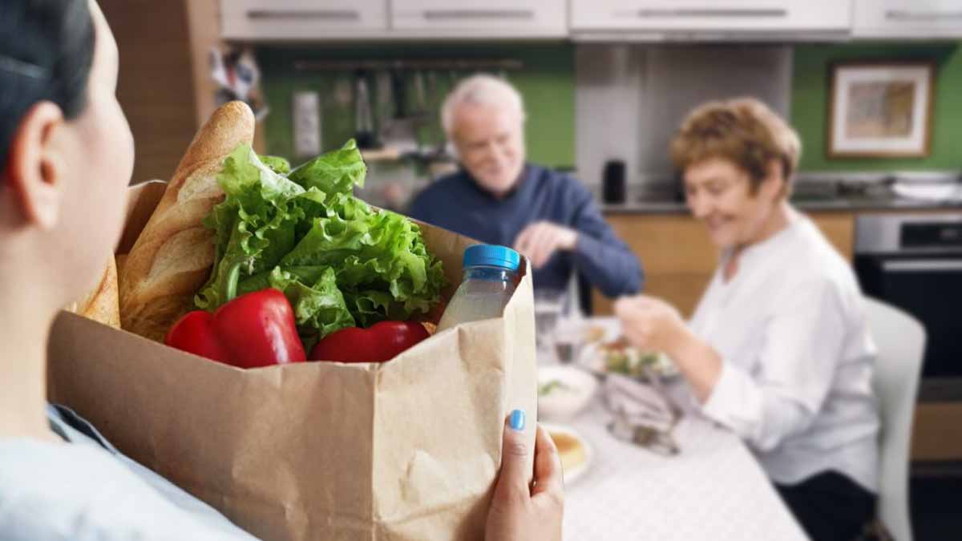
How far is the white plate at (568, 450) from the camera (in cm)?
123.7
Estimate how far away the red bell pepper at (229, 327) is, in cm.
49.9
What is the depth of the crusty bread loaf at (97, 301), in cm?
52.2
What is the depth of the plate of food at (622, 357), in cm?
162.1
